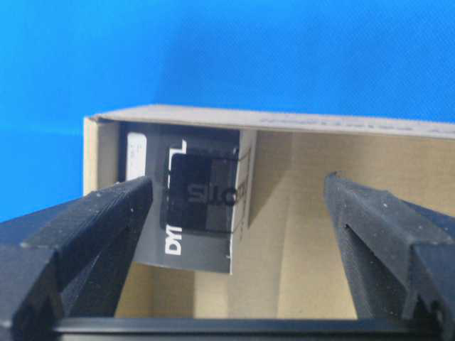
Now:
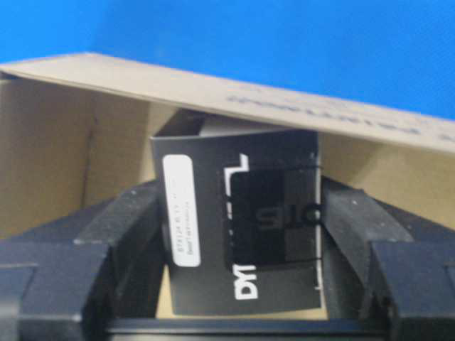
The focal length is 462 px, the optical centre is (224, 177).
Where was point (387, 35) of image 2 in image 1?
[389, 59]
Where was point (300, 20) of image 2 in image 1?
[314, 57]
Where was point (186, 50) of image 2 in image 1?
[225, 92]
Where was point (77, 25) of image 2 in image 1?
[138, 84]
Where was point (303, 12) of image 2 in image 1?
[316, 50]
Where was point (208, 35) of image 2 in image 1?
[241, 78]
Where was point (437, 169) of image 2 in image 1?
[452, 165]
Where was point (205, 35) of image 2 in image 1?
[238, 79]
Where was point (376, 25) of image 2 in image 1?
[378, 52]
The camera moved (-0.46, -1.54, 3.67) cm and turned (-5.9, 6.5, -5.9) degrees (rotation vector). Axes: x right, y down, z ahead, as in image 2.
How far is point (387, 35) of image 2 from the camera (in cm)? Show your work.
Same point in image 1: (389, 59)
Lens distortion: small
Corrected for the turn = (389, 59) rotated by (5.9, -6.5, 5.9) degrees = (349, 27)
Disparity in x = 349 - 387 = -38 px
Pixels from centre = 349 - 224 = 125 px
Depth = (focal length · move right - pixels from centre · move ahead) / disparity = (462 · (-0.46) - 125 · 3.67) / (-38) = (-212.52 - 458.75) / (-38) = -671.27 / (-38) = 17.7 cm
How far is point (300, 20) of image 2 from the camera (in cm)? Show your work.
Same point in image 1: (314, 57)
Lens distortion: small
Corrected for the turn = (314, 57) rotated by (5.9, -6.5, 5.9) degrees = (277, 15)
Disparity in x = 277 - 300 = -23 px
Pixels from centre = 277 - 224 = 53 px
Depth = (focal length · move right - pixels from centre · move ahead) / disparity = (462 · (-0.46) - 53 · 3.67) / (-23) = (-212.52 - 194.51) / (-23) = -407.03 / (-23) = 17.7 cm
